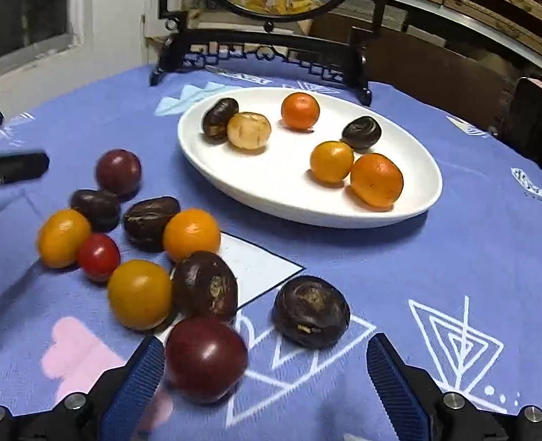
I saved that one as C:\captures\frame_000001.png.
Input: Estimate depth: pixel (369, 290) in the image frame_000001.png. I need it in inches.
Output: ~7.5 inches
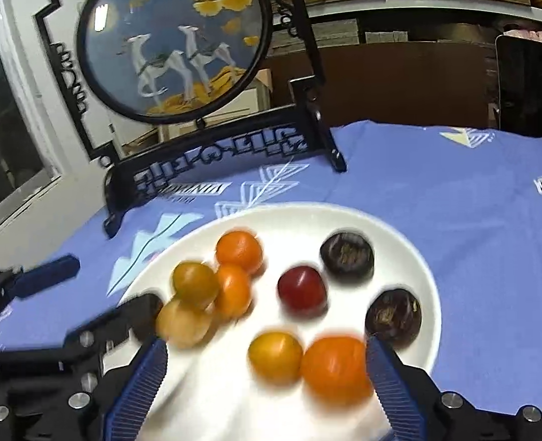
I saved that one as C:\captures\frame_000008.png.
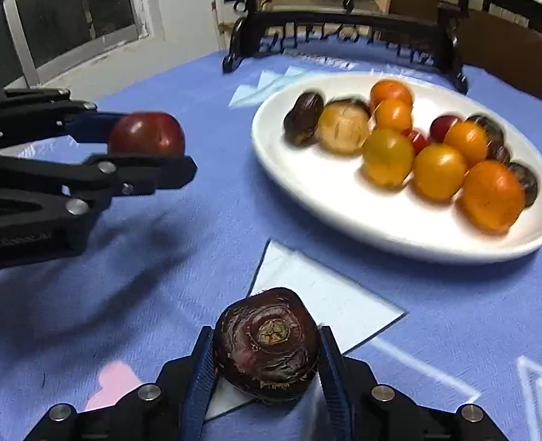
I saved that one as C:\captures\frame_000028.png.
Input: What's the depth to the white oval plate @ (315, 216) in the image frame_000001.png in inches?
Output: ~7.6 inches
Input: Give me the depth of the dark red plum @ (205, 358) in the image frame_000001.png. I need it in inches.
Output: ~4.4 inches
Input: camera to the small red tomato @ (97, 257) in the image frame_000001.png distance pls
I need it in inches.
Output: ~6.3 inches
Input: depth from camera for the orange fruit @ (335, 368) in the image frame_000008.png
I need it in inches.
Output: ~5.7 inches
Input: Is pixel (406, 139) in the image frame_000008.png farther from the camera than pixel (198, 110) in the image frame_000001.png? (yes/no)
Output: Yes
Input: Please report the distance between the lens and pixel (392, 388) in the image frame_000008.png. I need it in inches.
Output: ~3.3 inches
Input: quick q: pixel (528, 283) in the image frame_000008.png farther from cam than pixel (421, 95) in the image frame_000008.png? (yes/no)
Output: No
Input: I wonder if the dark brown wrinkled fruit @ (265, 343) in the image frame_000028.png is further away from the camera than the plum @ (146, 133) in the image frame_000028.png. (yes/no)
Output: No
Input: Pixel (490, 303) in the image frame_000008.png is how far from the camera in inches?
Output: ~7.5 inches
